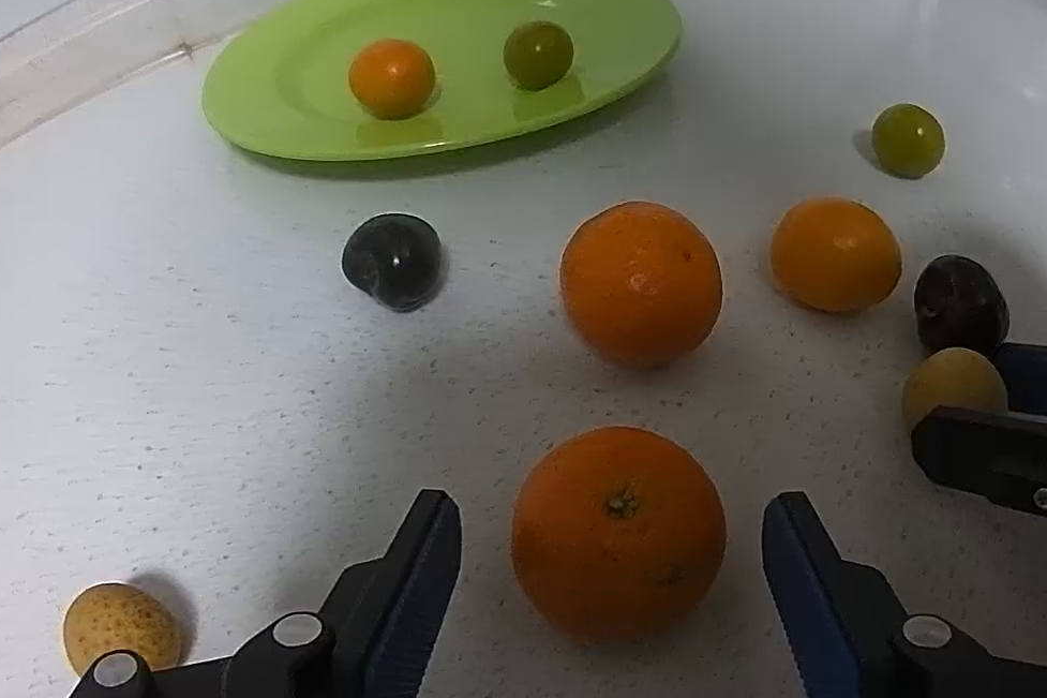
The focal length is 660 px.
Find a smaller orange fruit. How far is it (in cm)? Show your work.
Location: (835, 254)
Edge pixels: (836, 197), (836, 315)
Size in pixels = 315 - 197 = 118 px
Physical size ≈ 3.2 cm
Depth = focal length × physical size / size in pixels = 660 × 3.2 / 118 = 17.9 cm
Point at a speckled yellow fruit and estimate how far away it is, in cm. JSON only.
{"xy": [120, 627], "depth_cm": 9.7}
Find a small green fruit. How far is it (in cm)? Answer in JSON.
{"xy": [538, 54], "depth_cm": 23.8}
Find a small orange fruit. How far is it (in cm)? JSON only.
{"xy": [392, 77], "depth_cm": 22.1}
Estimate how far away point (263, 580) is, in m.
0.127
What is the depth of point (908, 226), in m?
0.212
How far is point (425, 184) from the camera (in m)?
0.218
